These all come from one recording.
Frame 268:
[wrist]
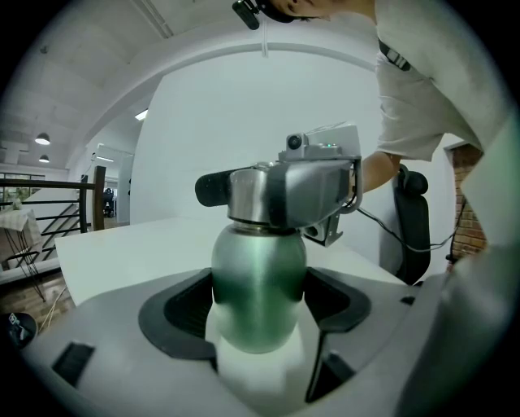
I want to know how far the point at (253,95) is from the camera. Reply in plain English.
About 24.0 inches.
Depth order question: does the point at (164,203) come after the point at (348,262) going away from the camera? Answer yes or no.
Yes
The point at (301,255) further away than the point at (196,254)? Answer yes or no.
No
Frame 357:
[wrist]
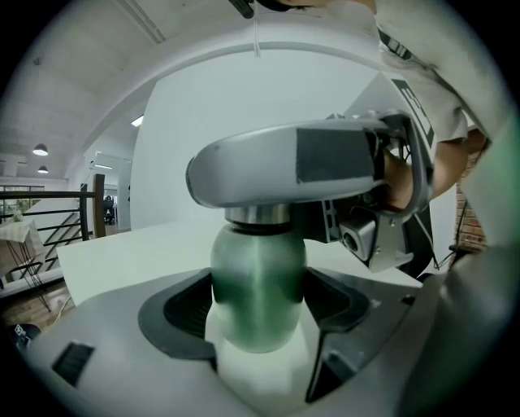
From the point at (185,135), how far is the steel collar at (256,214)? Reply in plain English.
Approximately 34.9 inches.
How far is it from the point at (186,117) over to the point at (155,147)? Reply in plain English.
Just about 12.4 inches.
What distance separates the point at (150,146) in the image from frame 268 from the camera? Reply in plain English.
27.3 inches or so.
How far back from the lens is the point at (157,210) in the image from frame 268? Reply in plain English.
Estimated at 27.4 inches.
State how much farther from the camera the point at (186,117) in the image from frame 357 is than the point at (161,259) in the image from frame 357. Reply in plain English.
Approximately 17.8 inches.
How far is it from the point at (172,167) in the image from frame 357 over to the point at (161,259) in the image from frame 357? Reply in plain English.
About 27.4 inches, straight-line.
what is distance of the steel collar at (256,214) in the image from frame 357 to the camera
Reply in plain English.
That's 3.3 inches.
